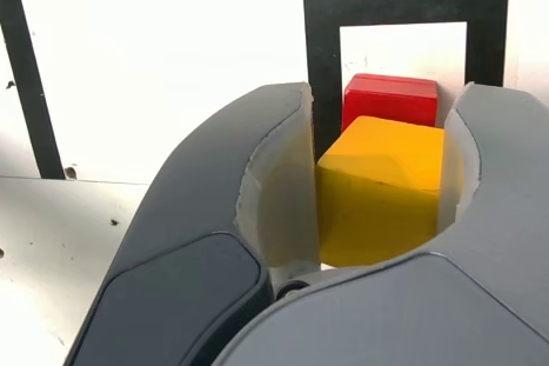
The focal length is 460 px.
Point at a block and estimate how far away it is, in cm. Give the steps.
Location: (406, 99)
Opposite edges: (343, 102), (439, 102)
Apparent span = 439 − 343 = 96 px
Physical span ≈ 4.1 cm
Distance from the camera = focal length × physical span / apparent span = 460 × 4.1 / 96 = 19.6 cm
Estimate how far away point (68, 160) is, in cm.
29.7
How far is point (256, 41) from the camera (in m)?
0.245
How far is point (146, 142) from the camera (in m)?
0.280
